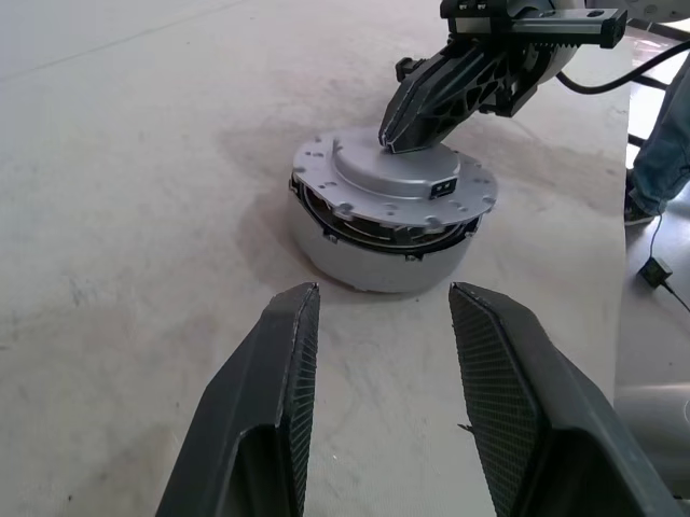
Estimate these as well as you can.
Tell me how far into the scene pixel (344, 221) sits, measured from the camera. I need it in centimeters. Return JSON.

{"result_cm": 17.4}

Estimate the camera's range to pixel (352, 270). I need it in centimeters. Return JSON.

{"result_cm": 18.0}

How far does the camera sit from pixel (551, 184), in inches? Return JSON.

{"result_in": 11.0}

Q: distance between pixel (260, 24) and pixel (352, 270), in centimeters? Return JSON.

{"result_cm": 31.1}

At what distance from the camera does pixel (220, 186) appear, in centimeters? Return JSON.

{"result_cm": 22.2}

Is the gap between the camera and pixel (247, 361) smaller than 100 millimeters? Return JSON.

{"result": true}

